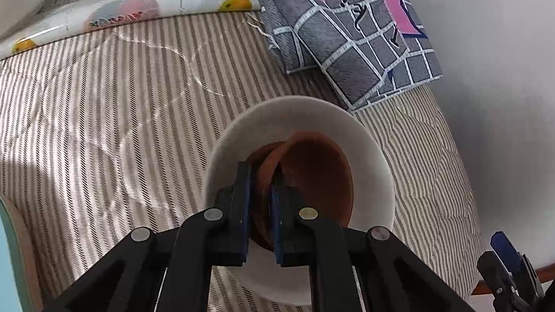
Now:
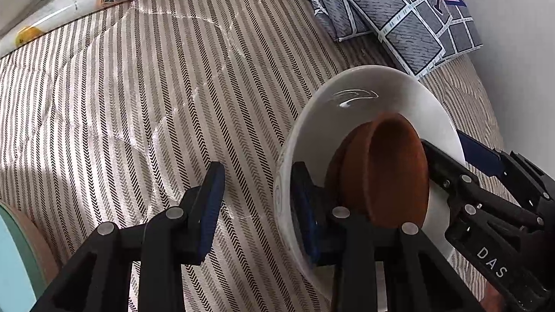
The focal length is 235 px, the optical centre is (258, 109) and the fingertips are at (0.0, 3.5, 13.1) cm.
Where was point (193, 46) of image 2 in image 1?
[159, 72]
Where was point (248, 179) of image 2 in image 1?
[193, 186]
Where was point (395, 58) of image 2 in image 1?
[334, 89]
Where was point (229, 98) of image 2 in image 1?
[184, 119]
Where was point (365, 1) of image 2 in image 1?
[309, 38]
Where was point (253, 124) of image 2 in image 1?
[201, 141]
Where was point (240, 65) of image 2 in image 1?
[196, 91]
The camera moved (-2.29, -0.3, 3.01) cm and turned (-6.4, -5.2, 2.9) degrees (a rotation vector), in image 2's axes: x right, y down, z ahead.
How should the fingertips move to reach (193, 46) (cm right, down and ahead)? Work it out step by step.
In image 1: (159, 72)
Lens distortion: too large to triangulate
Estimated depth ≈ 16.4 cm
Right of the camera ≈ -4.8 cm
Down from the camera ≈ -4.6 cm
Offset = (right, down, depth) − fingertips = (-4.8, -4.6, 16.4) − (0.0, 3.5, 13.1) = (-4.8, -8.1, 3.3) cm
Between the fingers? no
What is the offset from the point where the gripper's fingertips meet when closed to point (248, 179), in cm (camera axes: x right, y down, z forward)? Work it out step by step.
In image 1: (193, 186)
Lens distortion: too large to triangulate
Estimated depth ≈ 13.5 cm
Right of the camera ≈ -0.6 cm
Down from the camera ≈ 4.2 cm
Offset = (right, down, depth) − fingertips = (-0.6, 4.2, 13.5) − (0.0, 3.5, 13.1) = (-0.6, 0.7, 0.4) cm
Between the fingers? yes
